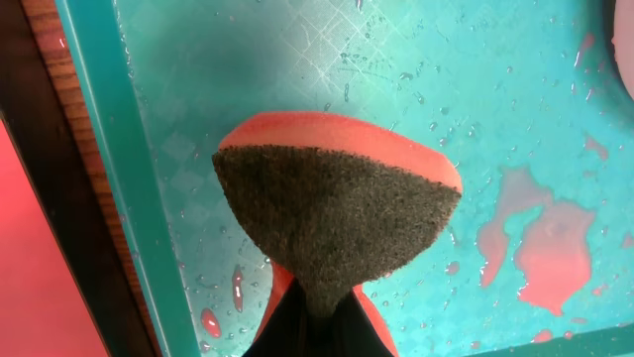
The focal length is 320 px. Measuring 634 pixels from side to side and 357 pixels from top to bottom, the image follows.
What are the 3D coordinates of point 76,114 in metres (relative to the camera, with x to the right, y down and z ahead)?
(-0.106, -0.028, 0.139)

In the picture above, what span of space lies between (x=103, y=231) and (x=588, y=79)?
261 mm

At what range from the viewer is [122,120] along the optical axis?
0.451ft

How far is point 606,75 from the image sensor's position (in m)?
0.17

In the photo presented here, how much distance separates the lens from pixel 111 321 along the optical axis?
0.479ft

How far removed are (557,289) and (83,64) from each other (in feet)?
0.97

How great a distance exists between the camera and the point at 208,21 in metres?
0.14

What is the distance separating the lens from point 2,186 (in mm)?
144

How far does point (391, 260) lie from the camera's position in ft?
0.25

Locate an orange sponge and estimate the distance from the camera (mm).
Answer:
[337, 218], 72 mm

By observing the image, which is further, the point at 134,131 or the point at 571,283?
the point at 571,283

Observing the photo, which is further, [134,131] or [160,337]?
[160,337]

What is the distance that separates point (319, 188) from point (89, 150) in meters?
0.13

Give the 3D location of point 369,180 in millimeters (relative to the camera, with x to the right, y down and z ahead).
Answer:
(11, 0, 69)

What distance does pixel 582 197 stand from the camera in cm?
19.5

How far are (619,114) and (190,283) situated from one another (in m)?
0.26

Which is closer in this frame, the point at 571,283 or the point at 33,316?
the point at 33,316

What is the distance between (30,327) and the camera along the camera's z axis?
0.17 meters
